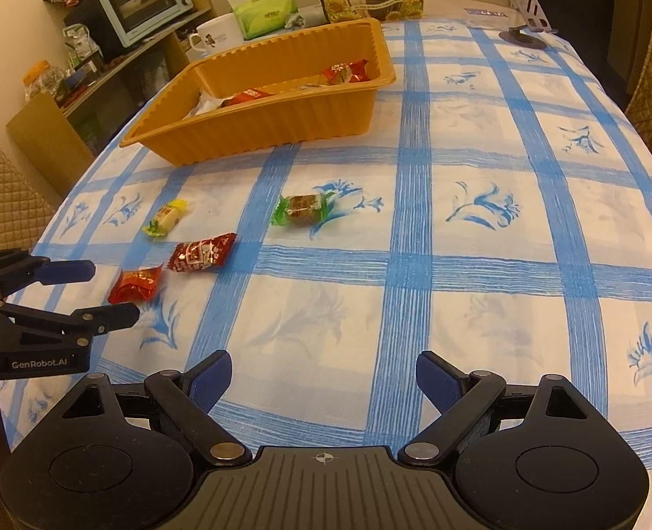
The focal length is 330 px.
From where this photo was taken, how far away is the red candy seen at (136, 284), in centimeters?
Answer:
That's 22.7 cm.
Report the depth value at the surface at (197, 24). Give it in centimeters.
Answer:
108.9 cm from the camera.
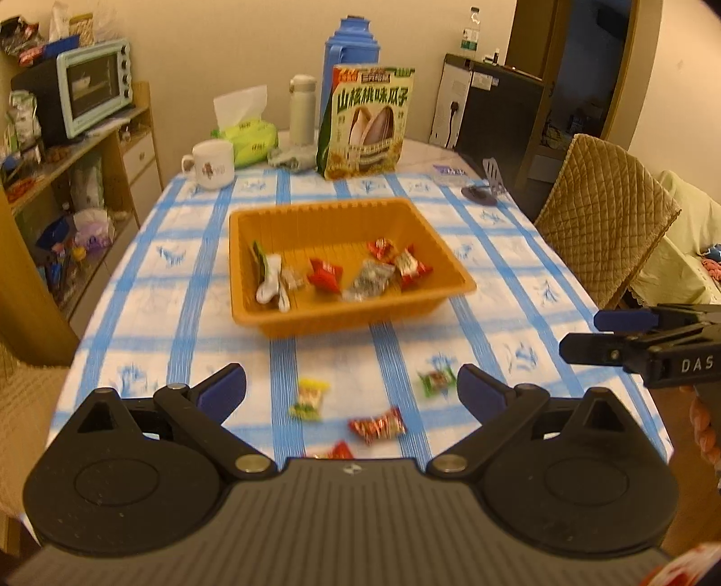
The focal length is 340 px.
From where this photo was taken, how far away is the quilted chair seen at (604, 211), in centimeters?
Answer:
That's 77.5 cm.
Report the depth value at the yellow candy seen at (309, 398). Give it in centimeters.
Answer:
31.4 cm from the camera.
